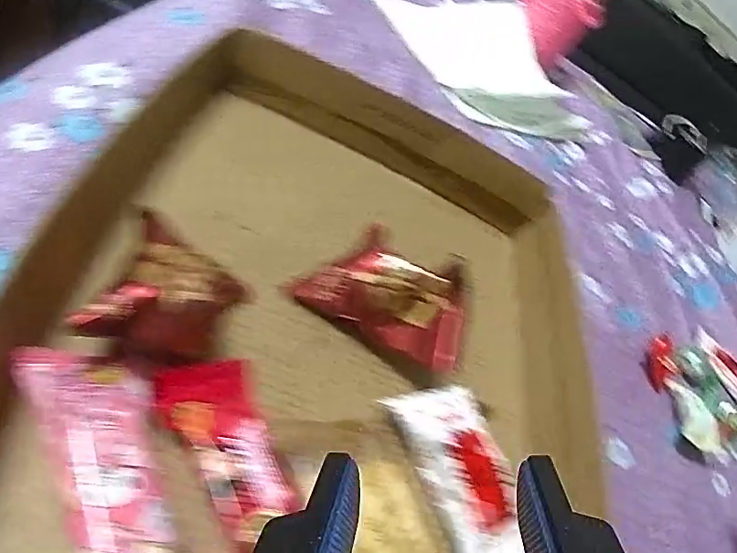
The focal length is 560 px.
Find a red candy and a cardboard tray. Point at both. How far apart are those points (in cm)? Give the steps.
Red candy: at (400, 308), depth ~ 20.9 cm
Cardboard tray: at (269, 155), depth ~ 25.5 cm
Gap in the image plane ~ 10.3 cm
Depth gap = 25.5 - 20.9 = 4.6 cm
Distance = sqrt(gap in the image plane**2 + depth gap**2) = sqrt(10.3**2 + 4.6**2) = 11.3 cm
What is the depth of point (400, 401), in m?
0.202
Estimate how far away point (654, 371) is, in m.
0.341
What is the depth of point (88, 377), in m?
0.134
